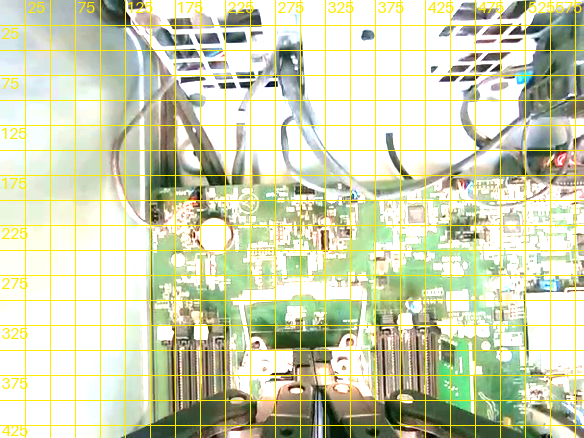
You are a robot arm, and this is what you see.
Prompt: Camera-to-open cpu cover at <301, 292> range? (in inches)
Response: Roughly 8.6 in from the viewpoint.

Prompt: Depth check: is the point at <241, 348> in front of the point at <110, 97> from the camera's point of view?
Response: no

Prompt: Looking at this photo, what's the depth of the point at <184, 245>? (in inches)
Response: I'd estimate 8.7 in.

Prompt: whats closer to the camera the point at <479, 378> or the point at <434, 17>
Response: Closer: the point at <434, 17>

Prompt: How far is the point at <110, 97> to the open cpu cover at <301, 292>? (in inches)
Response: ~5.9 in

